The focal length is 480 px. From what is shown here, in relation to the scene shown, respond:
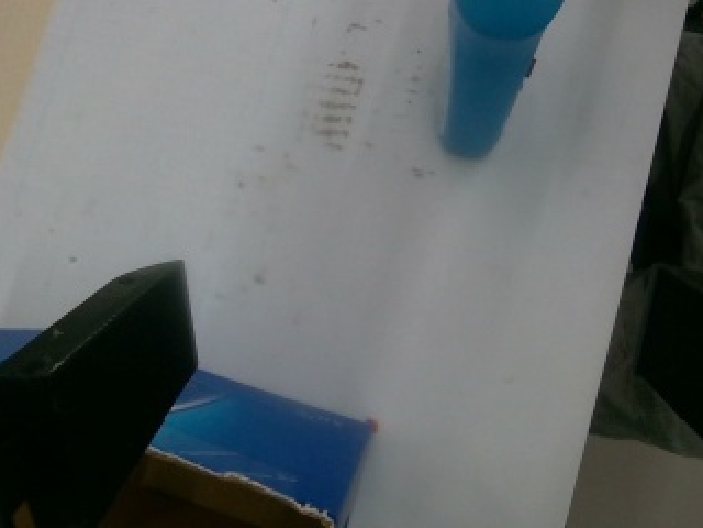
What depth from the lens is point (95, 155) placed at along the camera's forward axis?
39.4cm

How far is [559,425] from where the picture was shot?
0.326 meters

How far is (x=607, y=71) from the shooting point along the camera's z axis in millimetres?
350

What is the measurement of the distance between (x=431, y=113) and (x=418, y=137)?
22mm

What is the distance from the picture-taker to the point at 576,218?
0.341 meters

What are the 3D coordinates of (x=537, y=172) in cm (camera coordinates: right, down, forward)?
(13.7, -6.7, 34.8)

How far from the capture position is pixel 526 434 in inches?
12.93

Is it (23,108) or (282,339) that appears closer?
(282,339)

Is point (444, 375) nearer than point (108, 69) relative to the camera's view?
Yes

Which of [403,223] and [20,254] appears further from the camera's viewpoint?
[20,254]

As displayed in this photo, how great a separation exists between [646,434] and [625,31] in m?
0.344

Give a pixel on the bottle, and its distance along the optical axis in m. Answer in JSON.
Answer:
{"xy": [493, 75], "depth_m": 0.239}

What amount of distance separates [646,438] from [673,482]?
653 millimetres

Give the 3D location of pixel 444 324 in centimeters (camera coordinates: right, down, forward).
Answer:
(6.8, 4.4, 34.4)

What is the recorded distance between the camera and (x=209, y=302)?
0.368 m

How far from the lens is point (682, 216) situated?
449mm

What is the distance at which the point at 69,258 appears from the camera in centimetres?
38.7

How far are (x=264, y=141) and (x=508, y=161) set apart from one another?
0.616ft
